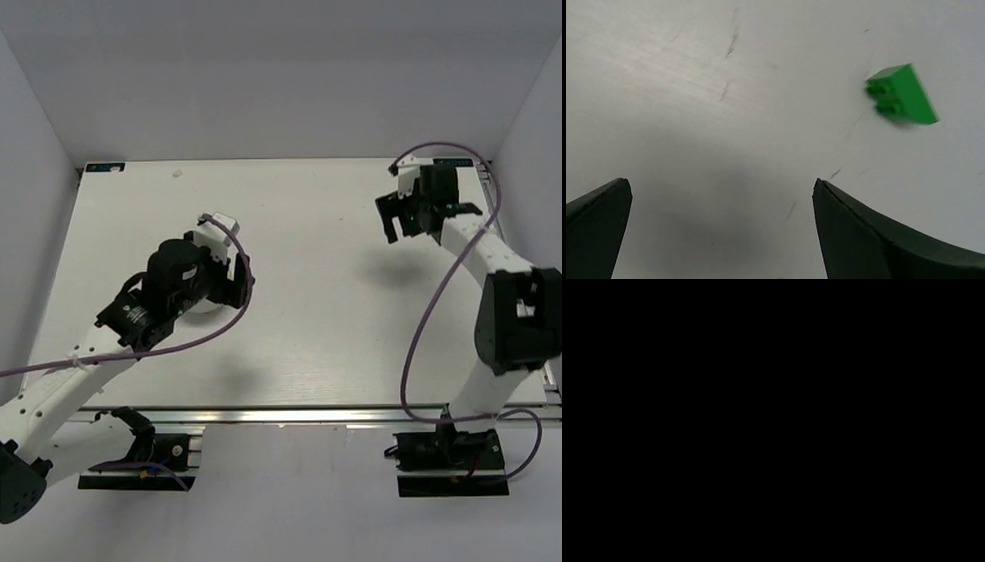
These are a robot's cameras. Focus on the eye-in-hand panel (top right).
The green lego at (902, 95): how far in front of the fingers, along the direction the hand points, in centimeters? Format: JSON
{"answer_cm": 10.1}
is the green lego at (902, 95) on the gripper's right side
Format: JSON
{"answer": true}
